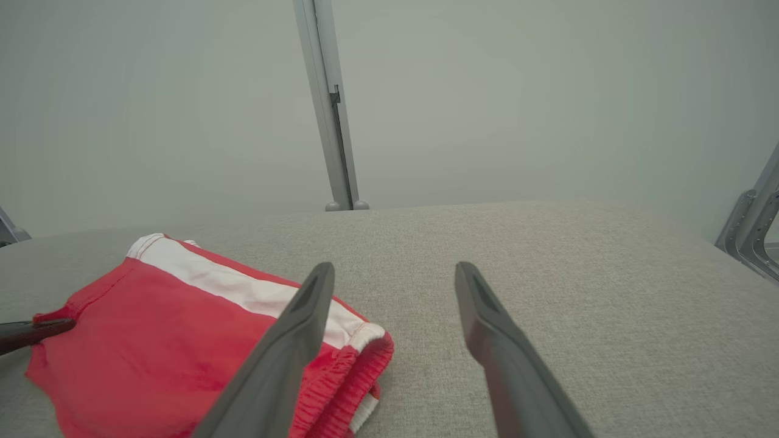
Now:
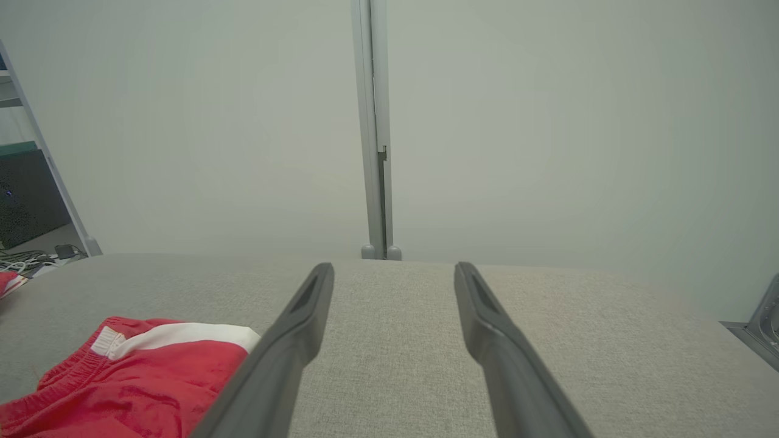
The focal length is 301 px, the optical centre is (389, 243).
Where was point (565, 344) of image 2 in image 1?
[550, 270]
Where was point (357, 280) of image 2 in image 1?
[316, 231]
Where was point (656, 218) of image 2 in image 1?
[625, 146]
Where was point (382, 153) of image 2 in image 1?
[334, 95]
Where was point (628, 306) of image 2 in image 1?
[610, 227]
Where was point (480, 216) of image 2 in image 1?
[448, 159]
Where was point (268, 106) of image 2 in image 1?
[195, 47]
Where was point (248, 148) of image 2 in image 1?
[179, 101]
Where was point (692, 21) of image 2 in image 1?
out of view
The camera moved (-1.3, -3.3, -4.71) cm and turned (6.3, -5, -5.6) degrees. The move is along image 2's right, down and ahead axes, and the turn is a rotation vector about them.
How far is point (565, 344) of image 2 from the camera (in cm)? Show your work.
In image 1: (550, 270)
Lens distortion: small
With the camera's turn undone = (550, 270) rotated by (-6.3, 5, 5.6) degrees = (584, 324)
Disparity in y = 324 - 344 = -20 px
Pixels from centre = 324 - 243 = 81 px
Depth = (focal length × move down - pixels from centre × move ahead) / disparity = (301 × (-3.3) - 81 × (-4.71)) / (-20) = (-993.3 - (-381.51)) / (-20) = -611.79 / (-20) = 30.6 cm
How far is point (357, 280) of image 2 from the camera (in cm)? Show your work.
In image 1: (316, 231)
Lens distortion: small
With the camera's turn undone = (316, 231) rotated by (-6.3, 5, 5.6) degrees = (343, 258)
Disparity in y = 258 - 280 = -22 px
Pixels from centre = 258 - 243 = 15 px
Depth = (focal length × move down - pixels from centre × move ahead) / disparity = (301 × (-3.3) - 15 × (-4.71)) / (-22) = (-993.3 - (-70.65)) / (-22) = -922.65 / (-22) = 41.9 cm
